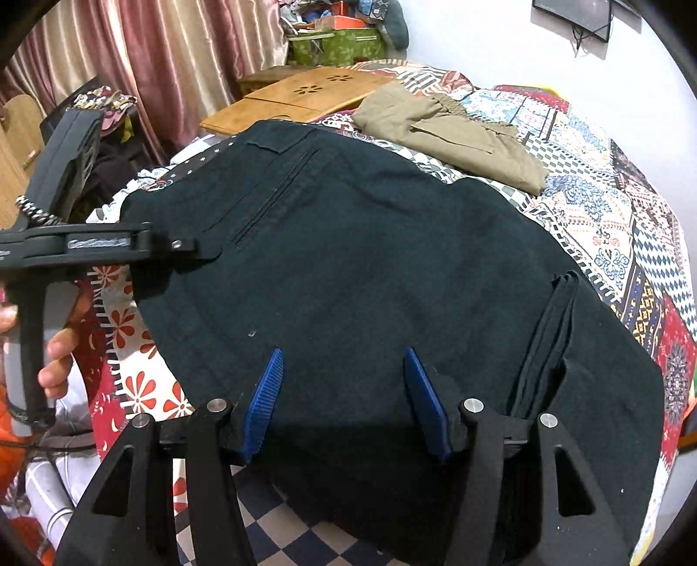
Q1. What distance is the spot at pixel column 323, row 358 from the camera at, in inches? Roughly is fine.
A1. 5 inches from the camera.

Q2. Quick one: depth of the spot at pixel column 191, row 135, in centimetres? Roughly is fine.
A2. Roughly 112 centimetres.

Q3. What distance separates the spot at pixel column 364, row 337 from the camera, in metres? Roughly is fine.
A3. The depth is 0.13 metres.

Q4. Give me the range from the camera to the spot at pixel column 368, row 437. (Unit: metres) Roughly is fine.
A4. 0.10 metres, roughly.

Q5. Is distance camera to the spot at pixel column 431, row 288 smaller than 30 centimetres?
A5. yes

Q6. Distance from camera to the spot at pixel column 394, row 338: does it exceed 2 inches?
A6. yes

